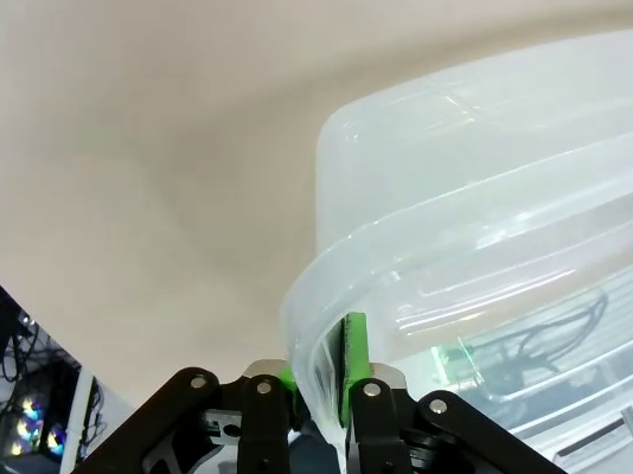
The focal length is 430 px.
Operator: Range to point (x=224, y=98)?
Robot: Point (x=224, y=98) is at a depth of 6.6 in.
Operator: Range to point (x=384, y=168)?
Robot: Point (x=384, y=168) is at a depth of 7.7 in.
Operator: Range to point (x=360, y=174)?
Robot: Point (x=360, y=174) is at a depth of 7.8 in.
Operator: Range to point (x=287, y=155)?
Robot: Point (x=287, y=155) is at a depth of 7.4 in.
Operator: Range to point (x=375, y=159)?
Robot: Point (x=375, y=159) is at a depth of 7.6 in.
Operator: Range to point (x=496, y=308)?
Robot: Point (x=496, y=308) is at a depth of 10.5 in.
